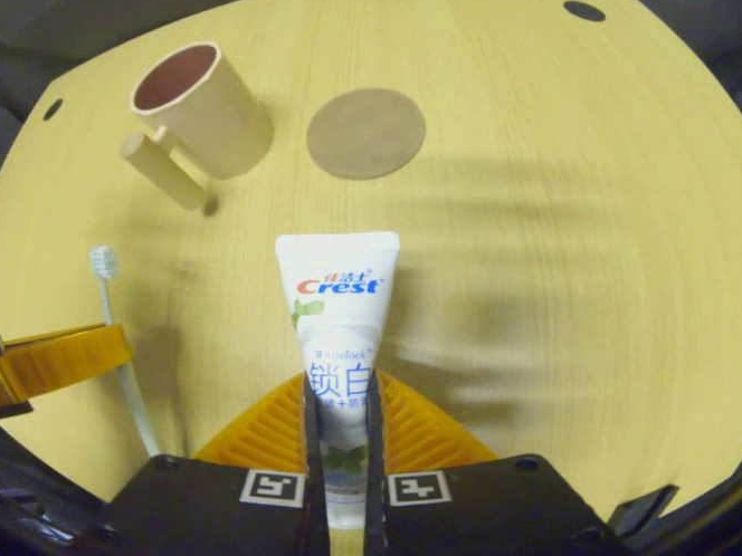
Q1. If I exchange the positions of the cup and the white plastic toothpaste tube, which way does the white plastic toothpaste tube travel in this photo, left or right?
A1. Left.

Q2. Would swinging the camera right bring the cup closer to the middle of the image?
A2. No.

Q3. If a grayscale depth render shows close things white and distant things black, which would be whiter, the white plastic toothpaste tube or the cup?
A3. The white plastic toothpaste tube.

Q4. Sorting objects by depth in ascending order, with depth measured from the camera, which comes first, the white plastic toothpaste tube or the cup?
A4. The white plastic toothpaste tube.

